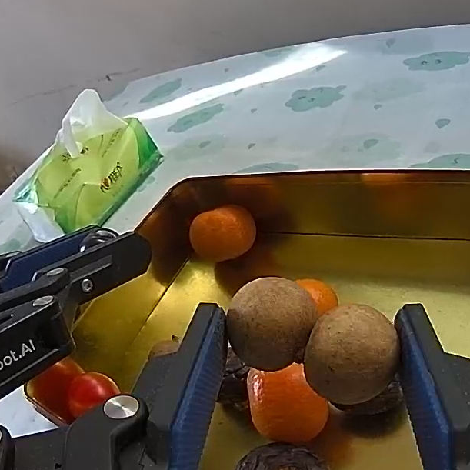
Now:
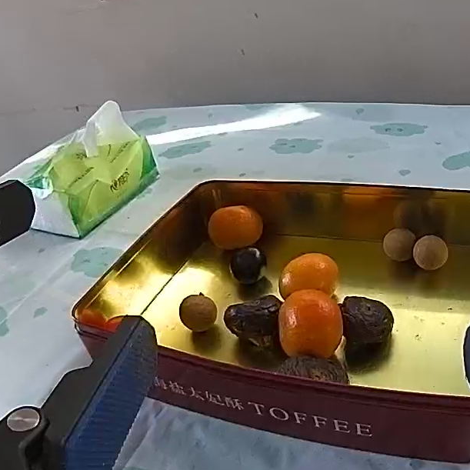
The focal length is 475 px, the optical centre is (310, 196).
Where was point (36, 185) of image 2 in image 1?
[26, 199]
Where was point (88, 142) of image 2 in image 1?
[68, 143]
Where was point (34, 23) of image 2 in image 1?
[46, 2]
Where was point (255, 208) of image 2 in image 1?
[247, 207]
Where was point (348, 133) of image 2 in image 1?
[377, 73]
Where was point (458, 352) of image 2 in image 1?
out of view
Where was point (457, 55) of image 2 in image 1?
out of view
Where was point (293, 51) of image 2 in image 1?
out of view
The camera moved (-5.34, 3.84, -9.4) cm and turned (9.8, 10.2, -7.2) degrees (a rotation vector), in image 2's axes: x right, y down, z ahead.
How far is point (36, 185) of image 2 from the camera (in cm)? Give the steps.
Same point in image 1: (26, 199)
Lens distortion: too large to triangulate
Depth ≈ 42.8 cm
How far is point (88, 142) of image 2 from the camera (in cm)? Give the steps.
Same point in image 1: (68, 143)
Lens distortion: too large to triangulate
Depth ≈ 44.1 cm
